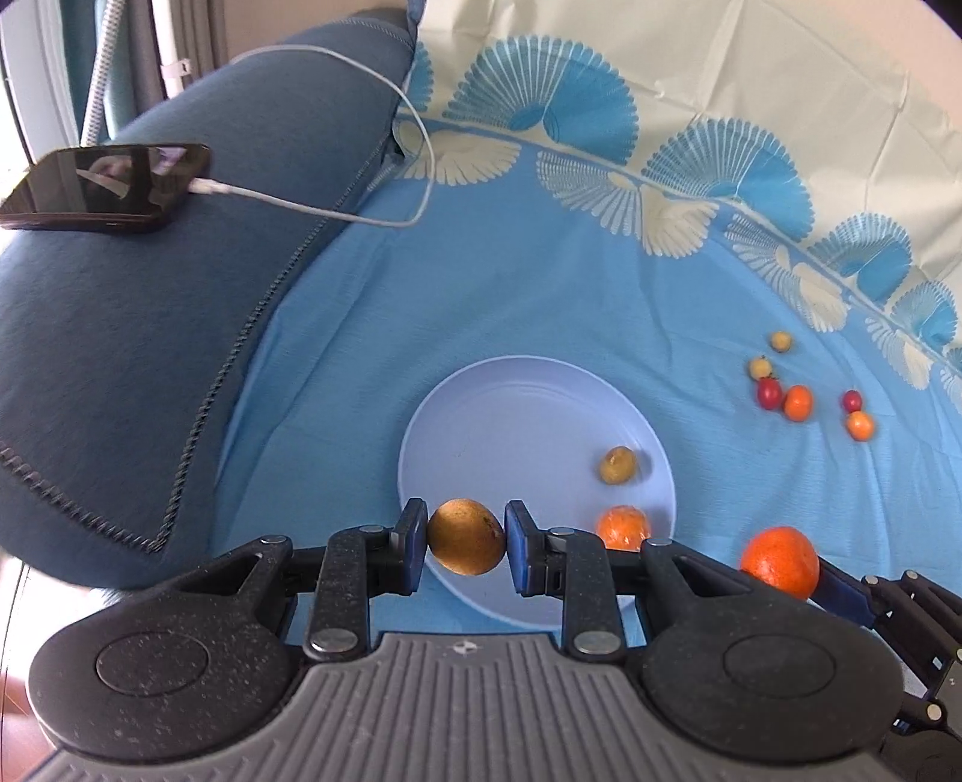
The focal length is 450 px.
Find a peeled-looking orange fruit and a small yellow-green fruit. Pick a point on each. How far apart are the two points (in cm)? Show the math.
Peeled-looking orange fruit: at (624, 527), depth ≈ 26.9 cm
Small yellow-green fruit: at (618, 465), depth ≈ 30.4 cm
Difference in the image plane ≈ 3.6 cm
Depth difference = 30.4 − 26.9 = 3.5 cm
Distance = √(difference in the image plane² + depth difference²) = √(3.6² + 3.5²) = 5.0 cm
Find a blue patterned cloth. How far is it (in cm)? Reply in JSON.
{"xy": [511, 289], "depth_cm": 40.2}
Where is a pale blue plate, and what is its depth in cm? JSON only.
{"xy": [481, 397], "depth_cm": 32.3}
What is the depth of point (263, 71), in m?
0.295
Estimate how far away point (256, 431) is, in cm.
29.4
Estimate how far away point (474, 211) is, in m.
0.461
